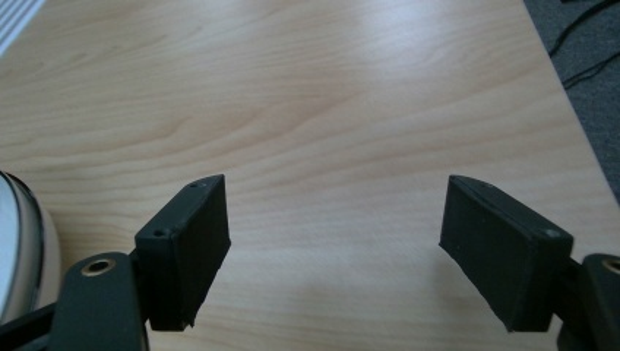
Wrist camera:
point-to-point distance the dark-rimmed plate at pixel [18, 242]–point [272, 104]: 0.131 metres
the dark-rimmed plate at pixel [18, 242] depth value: 0.124 metres
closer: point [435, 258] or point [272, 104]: point [435, 258]
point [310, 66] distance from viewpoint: 0.194 metres
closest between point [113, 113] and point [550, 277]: point [550, 277]
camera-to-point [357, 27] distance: 0.201 metres
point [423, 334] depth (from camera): 0.111 metres
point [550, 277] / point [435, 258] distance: 0.058 metres
